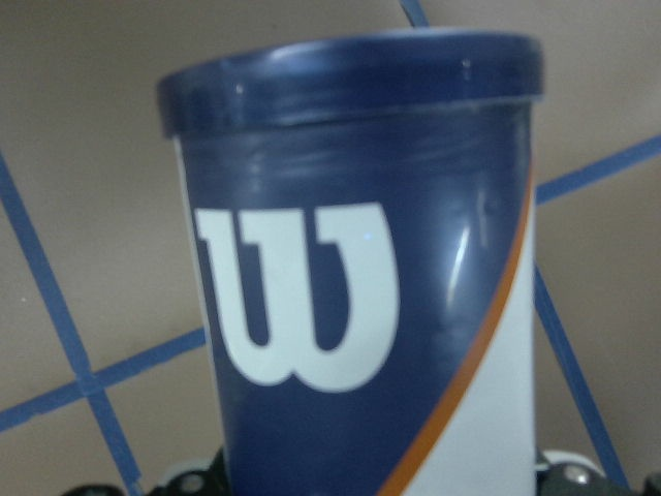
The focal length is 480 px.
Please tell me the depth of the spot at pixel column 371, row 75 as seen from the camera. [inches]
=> 2.9 in
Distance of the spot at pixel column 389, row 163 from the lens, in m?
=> 0.077 m
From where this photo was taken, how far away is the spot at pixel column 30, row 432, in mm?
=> 250 mm
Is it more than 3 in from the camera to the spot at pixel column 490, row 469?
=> yes
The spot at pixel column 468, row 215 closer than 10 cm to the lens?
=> yes
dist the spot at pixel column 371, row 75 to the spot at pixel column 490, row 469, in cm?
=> 7.6 cm
